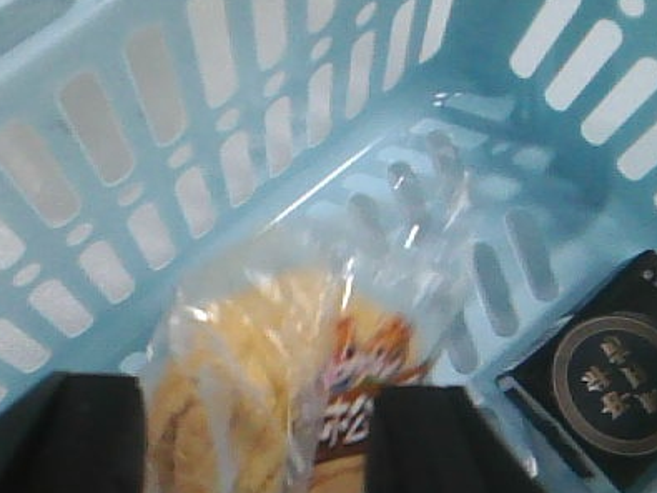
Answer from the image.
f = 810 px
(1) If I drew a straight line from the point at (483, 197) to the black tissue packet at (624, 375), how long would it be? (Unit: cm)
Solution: They're about 8.9 cm apart.
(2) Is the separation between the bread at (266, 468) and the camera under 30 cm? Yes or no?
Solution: Yes
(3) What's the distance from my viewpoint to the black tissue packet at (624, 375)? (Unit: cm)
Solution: Depth: 29.5 cm.
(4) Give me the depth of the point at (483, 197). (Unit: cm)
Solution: Around 34.0 cm.
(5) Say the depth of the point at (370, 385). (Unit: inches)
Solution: I'd say 7.2 in.
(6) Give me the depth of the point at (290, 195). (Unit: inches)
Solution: That's 13.1 in.
